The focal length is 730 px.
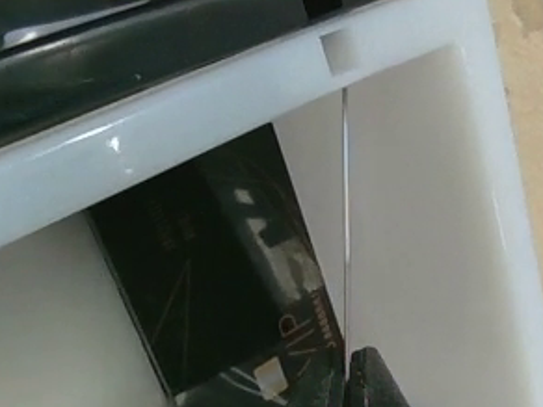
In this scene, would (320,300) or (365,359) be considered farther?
(320,300)

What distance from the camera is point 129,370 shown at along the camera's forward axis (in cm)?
18.6

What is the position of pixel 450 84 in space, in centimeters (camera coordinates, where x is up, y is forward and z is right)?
(2.2, 13.5, 3.3)

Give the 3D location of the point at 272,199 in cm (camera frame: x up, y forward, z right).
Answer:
(0.1, 19.9, 0.1)

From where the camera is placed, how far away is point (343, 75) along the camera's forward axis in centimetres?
12.0

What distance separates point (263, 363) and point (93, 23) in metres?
0.123

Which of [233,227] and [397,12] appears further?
[233,227]

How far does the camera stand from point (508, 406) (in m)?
0.160

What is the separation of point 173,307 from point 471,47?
99mm

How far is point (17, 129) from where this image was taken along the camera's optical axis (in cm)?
9.7

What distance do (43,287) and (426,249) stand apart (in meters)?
0.089

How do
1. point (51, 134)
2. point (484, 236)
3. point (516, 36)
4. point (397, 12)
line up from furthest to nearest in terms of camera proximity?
point (516, 36)
point (484, 236)
point (397, 12)
point (51, 134)

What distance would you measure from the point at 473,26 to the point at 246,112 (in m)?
0.049

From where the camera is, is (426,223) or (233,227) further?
(233,227)

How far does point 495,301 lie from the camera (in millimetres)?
151

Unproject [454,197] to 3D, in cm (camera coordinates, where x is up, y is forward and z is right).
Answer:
(0.1, 14.7, 3.7)

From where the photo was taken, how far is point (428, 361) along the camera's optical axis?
0.589 ft

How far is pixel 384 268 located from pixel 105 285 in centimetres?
6.8

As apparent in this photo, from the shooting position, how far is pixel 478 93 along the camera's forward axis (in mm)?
135

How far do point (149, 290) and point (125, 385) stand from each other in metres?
0.025

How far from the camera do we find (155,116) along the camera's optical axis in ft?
0.342

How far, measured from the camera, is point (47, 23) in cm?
16.9

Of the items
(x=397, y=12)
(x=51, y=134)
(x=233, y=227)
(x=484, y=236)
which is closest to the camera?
(x=51, y=134)
